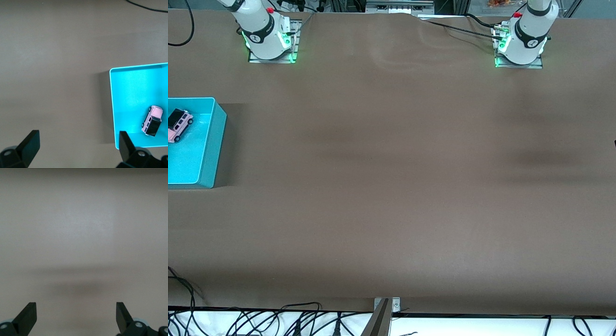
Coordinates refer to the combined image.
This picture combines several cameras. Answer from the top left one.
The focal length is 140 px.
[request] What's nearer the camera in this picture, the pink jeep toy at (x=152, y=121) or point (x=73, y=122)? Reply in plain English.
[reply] Of point (x=73, y=122) and the pink jeep toy at (x=152, y=121), the one nearer the lens is the pink jeep toy at (x=152, y=121).
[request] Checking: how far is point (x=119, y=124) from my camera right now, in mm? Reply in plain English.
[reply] The distance between the lens and point (x=119, y=124) is 613 mm.
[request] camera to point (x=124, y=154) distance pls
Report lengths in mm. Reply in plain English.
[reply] The distance between the lens and point (x=124, y=154) is 124 mm.
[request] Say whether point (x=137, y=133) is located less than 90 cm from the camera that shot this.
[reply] yep
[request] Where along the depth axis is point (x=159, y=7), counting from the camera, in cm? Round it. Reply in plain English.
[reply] Point (x=159, y=7) lies at roughly 53 cm from the camera.
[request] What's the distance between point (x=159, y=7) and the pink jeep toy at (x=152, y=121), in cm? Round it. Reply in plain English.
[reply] From point (x=159, y=7) to the pink jeep toy at (x=152, y=121) it is 46 cm.
